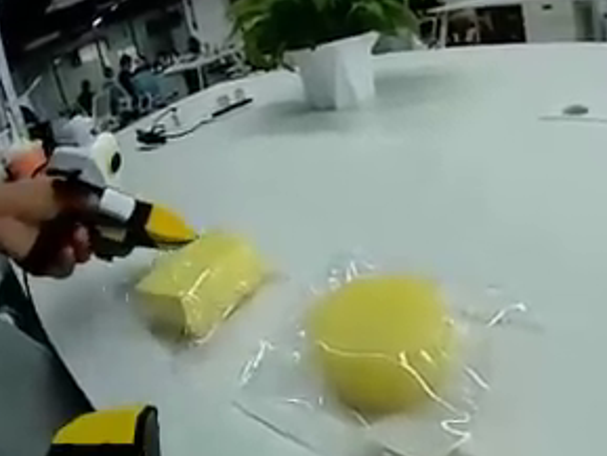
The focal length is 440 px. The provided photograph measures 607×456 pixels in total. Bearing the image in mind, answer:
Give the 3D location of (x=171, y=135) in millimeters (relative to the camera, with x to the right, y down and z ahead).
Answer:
(-358, -235, 1120)

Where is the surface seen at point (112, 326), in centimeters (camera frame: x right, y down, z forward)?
(-19.0, 9.3, 39.5)

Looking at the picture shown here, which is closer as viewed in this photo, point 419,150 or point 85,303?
point 85,303

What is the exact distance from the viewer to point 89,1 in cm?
554.8

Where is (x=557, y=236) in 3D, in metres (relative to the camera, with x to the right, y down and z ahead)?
(0.190, 0.007, 0.295)

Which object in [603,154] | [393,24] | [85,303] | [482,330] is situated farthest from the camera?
[393,24]

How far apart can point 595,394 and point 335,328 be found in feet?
0.476

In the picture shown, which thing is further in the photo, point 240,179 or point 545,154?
point 240,179

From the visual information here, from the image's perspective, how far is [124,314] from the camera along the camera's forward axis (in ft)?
1.339

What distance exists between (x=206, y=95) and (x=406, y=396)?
1.605 metres

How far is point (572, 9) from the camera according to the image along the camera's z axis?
2.387m

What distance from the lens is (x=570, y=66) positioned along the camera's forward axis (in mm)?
696

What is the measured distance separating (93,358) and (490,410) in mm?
330

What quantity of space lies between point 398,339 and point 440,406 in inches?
1.69

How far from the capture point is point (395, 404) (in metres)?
0.219

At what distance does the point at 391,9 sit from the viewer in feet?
2.433

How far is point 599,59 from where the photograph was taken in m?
0.698

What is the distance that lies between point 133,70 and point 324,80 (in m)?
6.121

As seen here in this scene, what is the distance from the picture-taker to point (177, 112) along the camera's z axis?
1470 mm

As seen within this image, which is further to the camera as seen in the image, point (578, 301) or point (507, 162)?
point (507, 162)

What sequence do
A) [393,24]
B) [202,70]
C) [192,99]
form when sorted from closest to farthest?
[393,24] → [192,99] → [202,70]

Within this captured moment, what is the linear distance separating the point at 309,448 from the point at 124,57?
6970 mm

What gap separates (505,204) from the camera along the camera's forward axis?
1.173 ft
